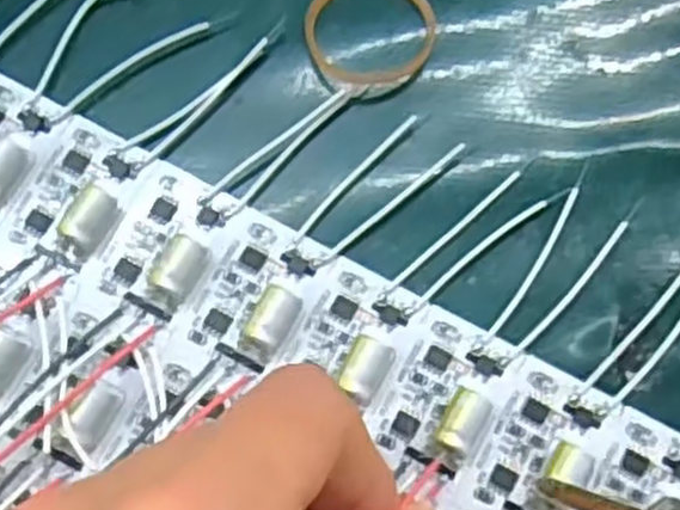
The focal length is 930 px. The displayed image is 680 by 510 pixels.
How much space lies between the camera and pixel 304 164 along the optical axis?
211mm

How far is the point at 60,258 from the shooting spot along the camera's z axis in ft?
0.67

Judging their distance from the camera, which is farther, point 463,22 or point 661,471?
point 463,22

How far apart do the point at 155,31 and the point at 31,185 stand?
4.6cm

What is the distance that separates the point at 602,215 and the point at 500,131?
30 millimetres

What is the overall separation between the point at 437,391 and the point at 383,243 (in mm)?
35

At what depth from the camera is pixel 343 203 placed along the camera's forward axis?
0.678 ft

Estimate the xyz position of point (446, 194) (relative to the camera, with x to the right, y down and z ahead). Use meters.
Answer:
(0.024, -0.014, 0.208)

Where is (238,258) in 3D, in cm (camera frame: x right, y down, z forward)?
(-2.2, 0.1, 20.3)

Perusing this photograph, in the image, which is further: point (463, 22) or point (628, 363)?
point (463, 22)

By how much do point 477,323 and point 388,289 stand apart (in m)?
0.02

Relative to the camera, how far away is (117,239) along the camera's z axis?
20.3 cm

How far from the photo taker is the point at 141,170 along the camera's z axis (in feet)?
0.68

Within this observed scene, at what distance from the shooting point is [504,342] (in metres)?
0.20

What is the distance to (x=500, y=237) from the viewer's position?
0.673 ft

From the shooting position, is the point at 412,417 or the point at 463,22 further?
the point at 463,22

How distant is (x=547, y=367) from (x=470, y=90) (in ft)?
0.22

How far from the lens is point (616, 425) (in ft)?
0.64

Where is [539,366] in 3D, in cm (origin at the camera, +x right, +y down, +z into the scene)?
(4.2, 2.4, 19.7)

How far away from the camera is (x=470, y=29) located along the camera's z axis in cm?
21.9

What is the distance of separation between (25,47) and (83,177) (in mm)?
35
